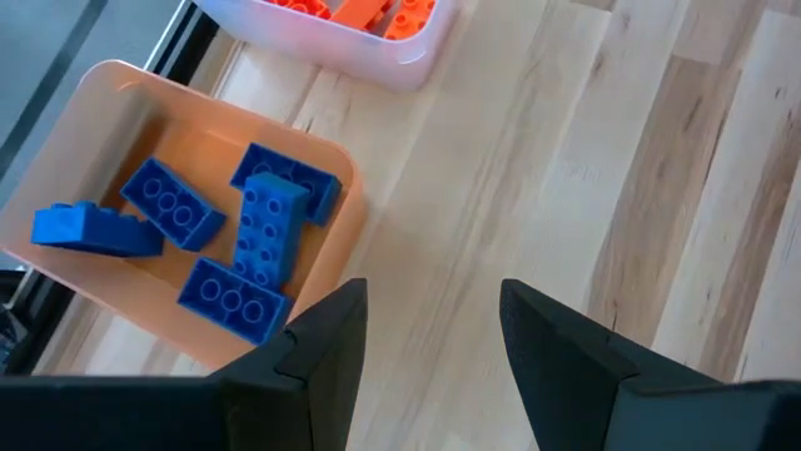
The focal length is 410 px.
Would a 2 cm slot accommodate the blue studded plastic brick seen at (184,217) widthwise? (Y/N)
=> N
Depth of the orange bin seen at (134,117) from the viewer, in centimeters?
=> about 27.9 cm
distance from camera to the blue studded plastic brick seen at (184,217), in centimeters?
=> about 26.6 cm
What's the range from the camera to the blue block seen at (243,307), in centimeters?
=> about 24.9 cm
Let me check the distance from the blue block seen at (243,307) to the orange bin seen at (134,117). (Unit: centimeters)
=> about 15.7 cm
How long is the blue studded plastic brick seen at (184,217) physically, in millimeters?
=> about 67 mm
